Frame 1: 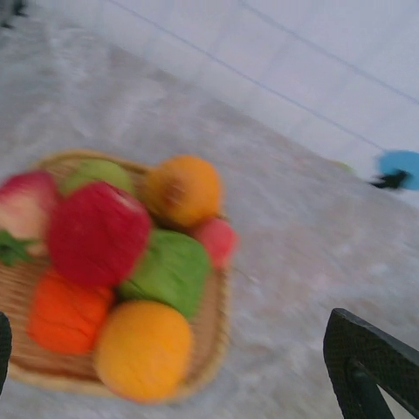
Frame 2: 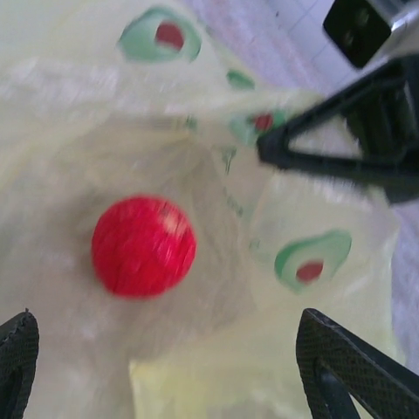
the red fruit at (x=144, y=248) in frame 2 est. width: 6.6 centimeters.
